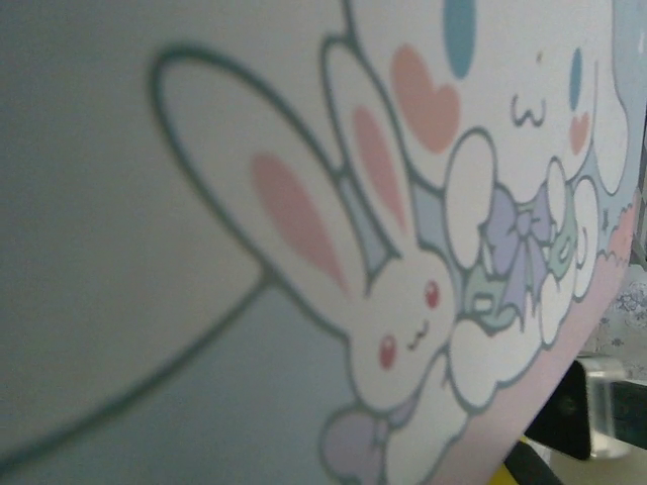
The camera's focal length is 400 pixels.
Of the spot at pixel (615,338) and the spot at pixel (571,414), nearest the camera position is the spot at pixel (571,414).
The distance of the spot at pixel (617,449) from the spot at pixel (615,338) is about 517 millimetres.
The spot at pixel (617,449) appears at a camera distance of 153 millimetres.
